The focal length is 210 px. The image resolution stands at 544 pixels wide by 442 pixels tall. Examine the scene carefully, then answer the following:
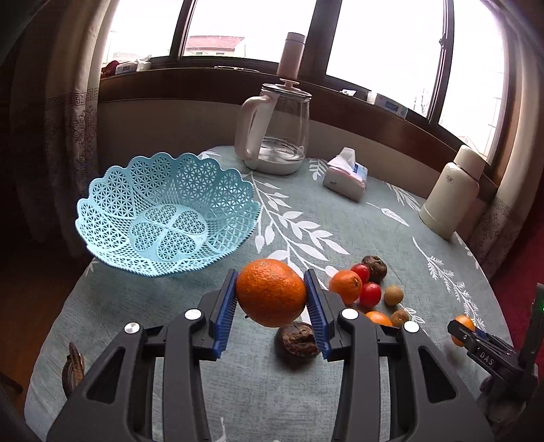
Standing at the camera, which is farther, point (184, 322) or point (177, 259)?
point (177, 259)

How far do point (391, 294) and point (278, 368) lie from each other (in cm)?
16.7

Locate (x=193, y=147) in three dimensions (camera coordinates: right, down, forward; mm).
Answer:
(-263, -261, 657)

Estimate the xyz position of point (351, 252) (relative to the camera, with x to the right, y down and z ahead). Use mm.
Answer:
(123, 44, 297)

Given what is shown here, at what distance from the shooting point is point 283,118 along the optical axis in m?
0.401

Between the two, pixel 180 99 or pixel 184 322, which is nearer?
pixel 184 322

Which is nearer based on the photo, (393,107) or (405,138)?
(393,107)

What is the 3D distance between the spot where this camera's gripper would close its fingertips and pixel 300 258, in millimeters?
143

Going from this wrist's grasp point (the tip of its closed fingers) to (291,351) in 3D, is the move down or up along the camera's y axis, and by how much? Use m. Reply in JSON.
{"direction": "down", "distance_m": 0.072}

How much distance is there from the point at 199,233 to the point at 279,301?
18.6cm

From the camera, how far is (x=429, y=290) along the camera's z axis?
10.13 inches

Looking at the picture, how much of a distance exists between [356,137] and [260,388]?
2.245 feet

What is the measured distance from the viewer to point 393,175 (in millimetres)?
642

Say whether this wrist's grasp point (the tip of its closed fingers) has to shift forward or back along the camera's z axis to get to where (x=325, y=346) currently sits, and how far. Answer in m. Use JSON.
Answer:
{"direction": "back", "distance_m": 0.066}

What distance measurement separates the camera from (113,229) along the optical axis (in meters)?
0.204

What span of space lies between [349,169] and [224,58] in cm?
62.5

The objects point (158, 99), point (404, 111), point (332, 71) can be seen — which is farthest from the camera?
point (332, 71)

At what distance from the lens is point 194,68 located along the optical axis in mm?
506

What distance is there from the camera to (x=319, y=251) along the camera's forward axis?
0.285m

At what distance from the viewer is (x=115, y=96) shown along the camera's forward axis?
540mm

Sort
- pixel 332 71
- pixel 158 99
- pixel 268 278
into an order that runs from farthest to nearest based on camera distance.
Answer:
pixel 332 71 → pixel 158 99 → pixel 268 278

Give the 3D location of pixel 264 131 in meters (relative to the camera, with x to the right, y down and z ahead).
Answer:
(-0.012, -0.185, 0.392)

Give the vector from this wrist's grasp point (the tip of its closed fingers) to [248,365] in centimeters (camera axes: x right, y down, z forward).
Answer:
(-1.8, 8.5, 1.6)

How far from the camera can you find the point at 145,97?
1.823ft

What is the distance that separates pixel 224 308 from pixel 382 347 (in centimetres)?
6.7

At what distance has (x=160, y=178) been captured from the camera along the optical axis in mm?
280

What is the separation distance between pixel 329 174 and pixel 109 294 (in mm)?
443
